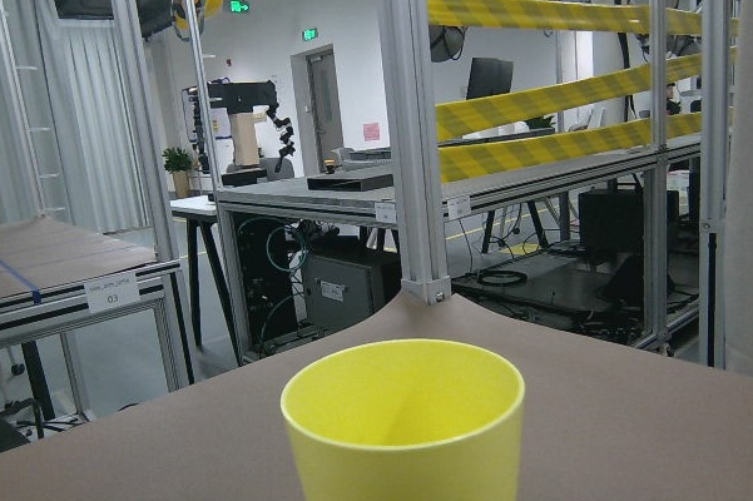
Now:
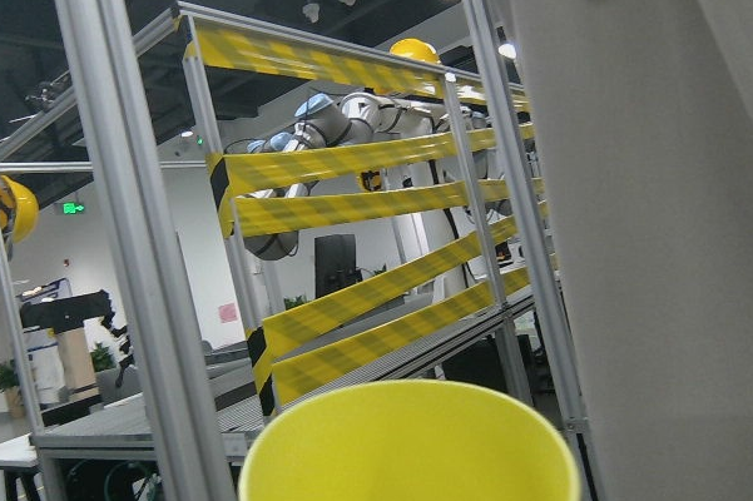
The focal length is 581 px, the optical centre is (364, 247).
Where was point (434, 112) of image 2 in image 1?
out of view
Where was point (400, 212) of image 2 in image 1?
[573, 27]
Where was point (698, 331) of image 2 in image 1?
out of view
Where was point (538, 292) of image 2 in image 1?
[708, 92]
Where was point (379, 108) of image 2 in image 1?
out of view
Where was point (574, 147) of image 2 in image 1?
out of view
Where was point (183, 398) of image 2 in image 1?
[414, 64]
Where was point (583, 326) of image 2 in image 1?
[745, 127]
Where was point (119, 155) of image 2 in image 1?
out of view
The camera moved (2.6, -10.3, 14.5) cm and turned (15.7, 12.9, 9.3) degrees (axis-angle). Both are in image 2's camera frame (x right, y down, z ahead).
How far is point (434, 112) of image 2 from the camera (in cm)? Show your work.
In image 1: out of view, so can't triangulate
Depth by eye ≈ 226.2 cm
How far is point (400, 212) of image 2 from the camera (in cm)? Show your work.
In image 1: (573, 27)
Lens distortion: small
With the camera's turn undone = (573, 27) rotated by (-15.7, -12.9, -9.3) degrees = (404, 184)
Parallax in y = 184 - 212 = -28 px
Pixels from centre = 184 - 247 = -63 px
Depth = (focal length · move down - pixels from centre · move ahead) / parallax = (581 · (-10.3) - (-63) · 14.5) / (-28) = (-5984.3 - (-913.5)) / (-28) = -5070.8 / (-28) = 181.1 cm
